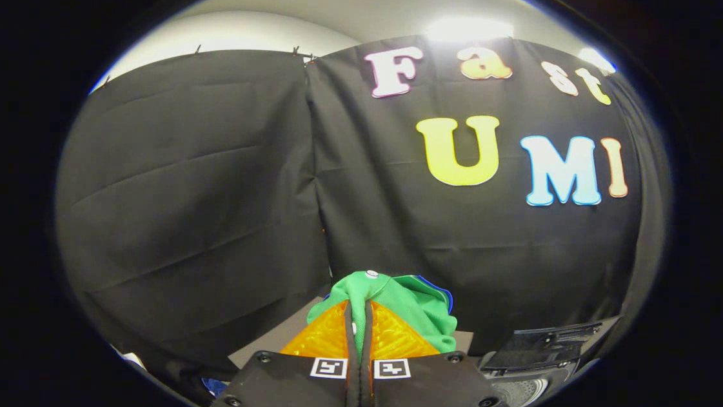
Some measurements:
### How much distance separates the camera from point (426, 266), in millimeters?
832 mm

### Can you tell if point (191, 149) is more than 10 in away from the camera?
yep

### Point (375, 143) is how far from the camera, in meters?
0.835 m

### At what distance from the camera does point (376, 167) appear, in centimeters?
84.9 cm

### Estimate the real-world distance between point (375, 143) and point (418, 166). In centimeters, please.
20.5 cm

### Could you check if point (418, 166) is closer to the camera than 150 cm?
yep

